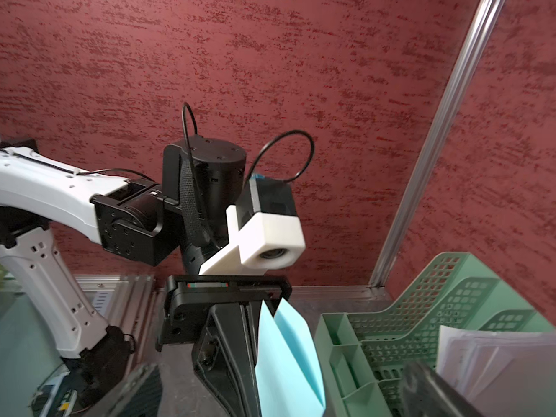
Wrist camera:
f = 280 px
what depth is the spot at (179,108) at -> 62.1 centimetres
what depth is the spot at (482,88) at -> 64.5 centimetres
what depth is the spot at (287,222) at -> 16.8 centimetres
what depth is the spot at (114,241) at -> 28.2 centimetres
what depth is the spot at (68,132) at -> 60.3 centimetres
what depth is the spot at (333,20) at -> 59.9 centimetres
